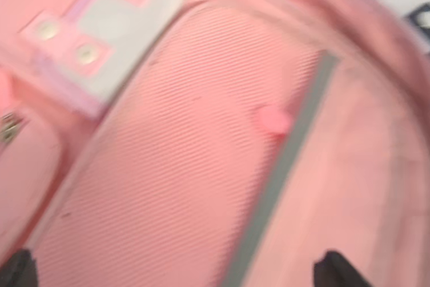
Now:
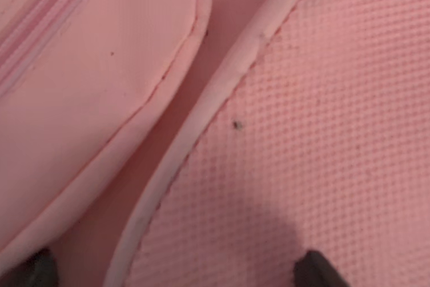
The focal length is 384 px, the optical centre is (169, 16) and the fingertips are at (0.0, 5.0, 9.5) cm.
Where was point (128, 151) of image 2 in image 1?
[13, 238]
